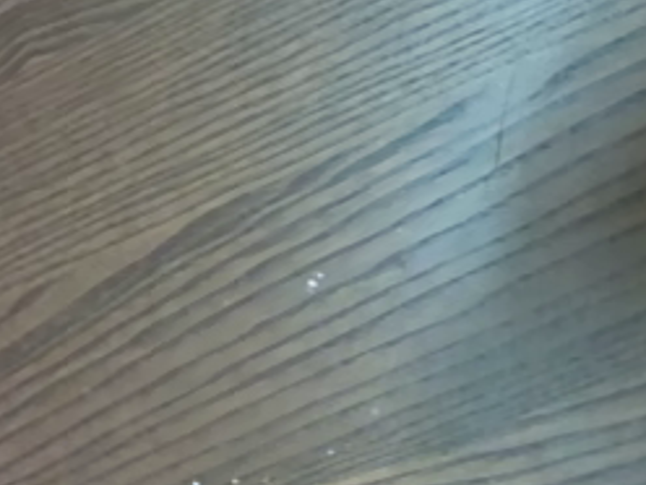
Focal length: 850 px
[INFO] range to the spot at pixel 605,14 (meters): 0.282
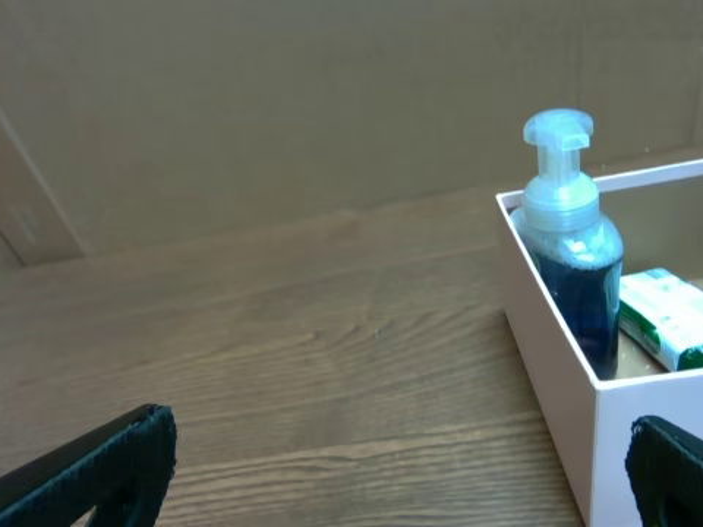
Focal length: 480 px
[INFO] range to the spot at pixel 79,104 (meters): 0.563
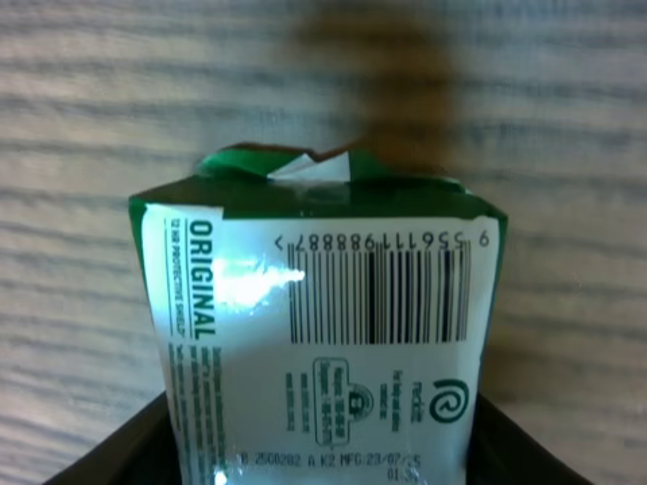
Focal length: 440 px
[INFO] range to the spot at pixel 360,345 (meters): 0.063
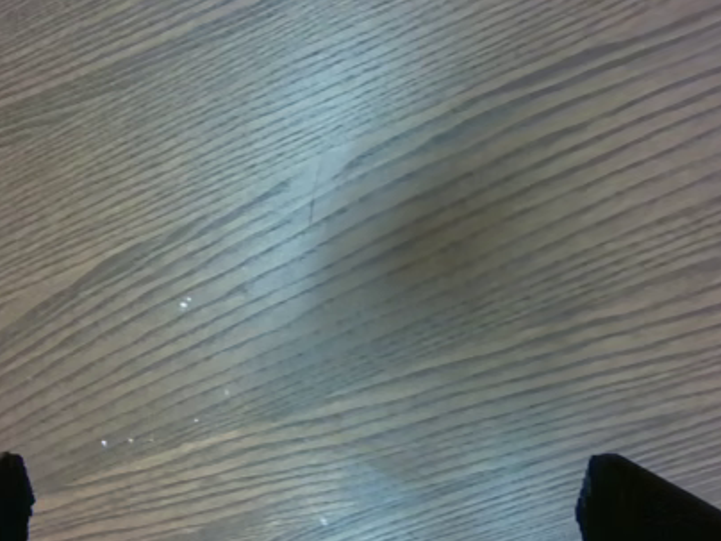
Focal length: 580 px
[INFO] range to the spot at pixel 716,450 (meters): 0.325
